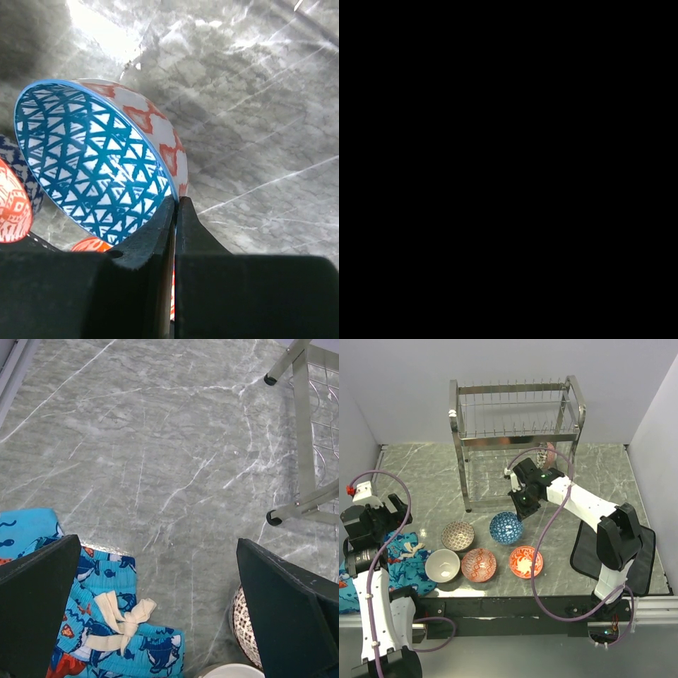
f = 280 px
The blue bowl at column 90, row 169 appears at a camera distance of 20.6 centimeters.
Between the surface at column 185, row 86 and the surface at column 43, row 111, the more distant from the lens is the surface at column 185, row 86.
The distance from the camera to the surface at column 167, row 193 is 19.6 centimeters.
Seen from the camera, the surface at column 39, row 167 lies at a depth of 19.3 centimeters.
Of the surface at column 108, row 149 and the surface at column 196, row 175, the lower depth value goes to the surface at column 108, row 149.
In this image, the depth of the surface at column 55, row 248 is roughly 35.8 centimeters.
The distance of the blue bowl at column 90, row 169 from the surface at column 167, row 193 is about 5.9 centimeters.
